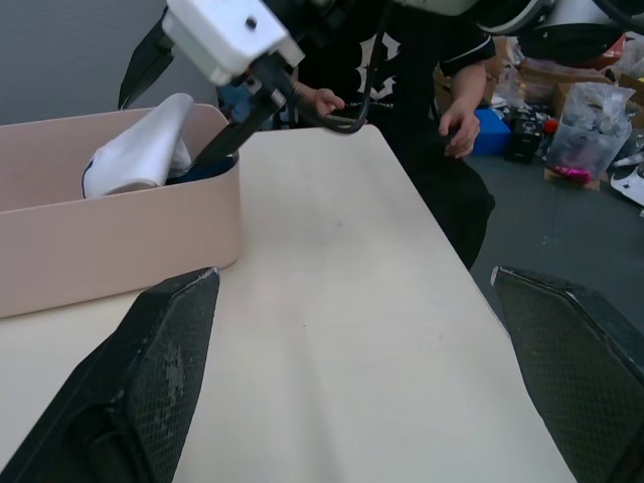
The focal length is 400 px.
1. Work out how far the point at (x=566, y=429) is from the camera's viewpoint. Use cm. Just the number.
7.2
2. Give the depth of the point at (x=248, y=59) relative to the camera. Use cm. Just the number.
17.8
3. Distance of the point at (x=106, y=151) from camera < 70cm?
yes
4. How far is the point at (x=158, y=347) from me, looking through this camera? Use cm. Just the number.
6.4
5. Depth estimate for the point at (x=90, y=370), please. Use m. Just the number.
0.058
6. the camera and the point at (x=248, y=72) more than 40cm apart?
no
